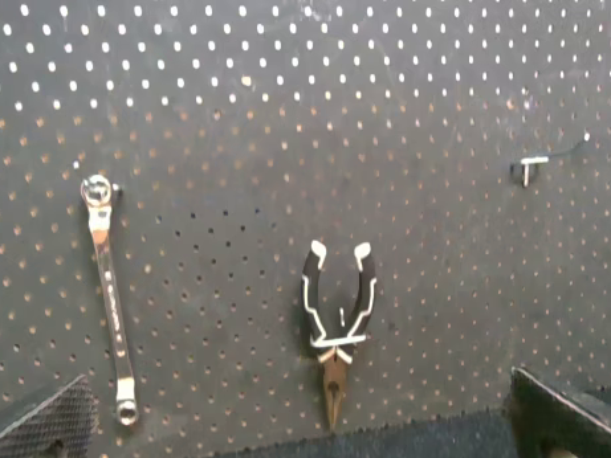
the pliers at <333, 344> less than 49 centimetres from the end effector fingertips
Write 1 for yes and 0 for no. 1
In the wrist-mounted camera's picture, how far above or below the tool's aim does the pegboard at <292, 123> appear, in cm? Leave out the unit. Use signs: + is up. 0.3
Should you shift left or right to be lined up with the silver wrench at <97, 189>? left
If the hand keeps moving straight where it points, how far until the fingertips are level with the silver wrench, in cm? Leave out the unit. 21.4
